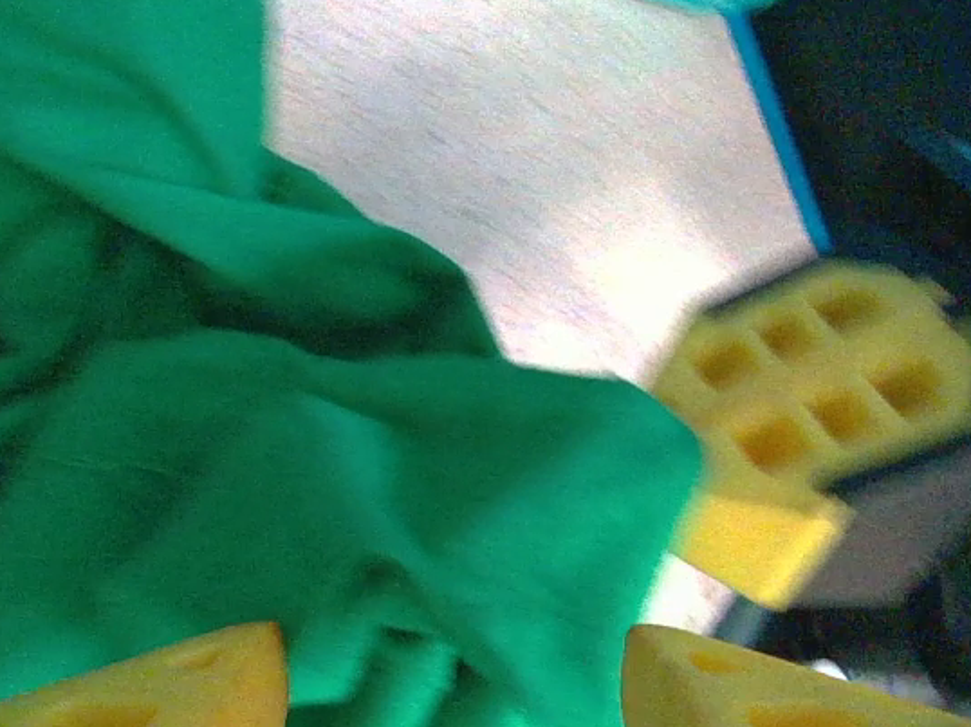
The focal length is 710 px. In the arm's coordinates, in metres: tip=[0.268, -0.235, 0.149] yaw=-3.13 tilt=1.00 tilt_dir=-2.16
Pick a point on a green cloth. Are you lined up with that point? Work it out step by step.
Green cloth: at (179, 397)
Going straight down, the gripper lands at: (126, 635)
Gap right in the image ≈ -0.014 m (as if seen from straight overhead; perspective puts the point's pixel right of the landing spot)
Gap up in the image ≈ 0.051 m
Image right, in the arm's axes = (cos(yaw), sin(yaw)) = (cos(-3.13), sin(-3.13)) = (-1.000, -0.012)
Image up, in the arm's axes = (-sin(yaw), cos(yaw)) = (0.012, -1.000)
Move = gap right × image right + gap up × image up = -0.014 × (-1.000, -0.012) + 0.051 × (0.012, -1.000) = (0.015, -0.051) m
Goal = tip + move = (0.268, -0.235) + (0.015, -0.051) = (0.283, -0.286) m
Distance to move = √(0.015² + (-0.051)²) = 0.053 m
Lined up (within 0.02 m)? 0.053 ≥ 0.02, so no
